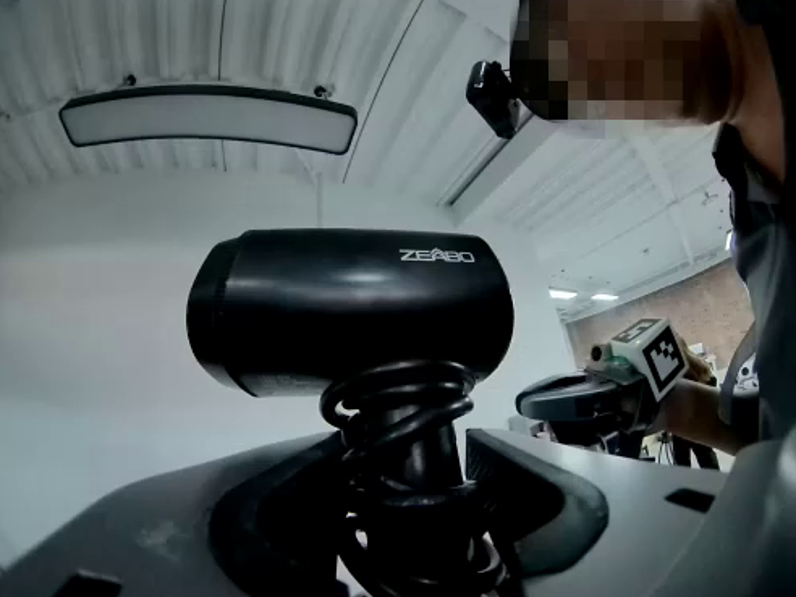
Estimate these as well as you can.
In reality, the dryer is 6.2 cm wide.
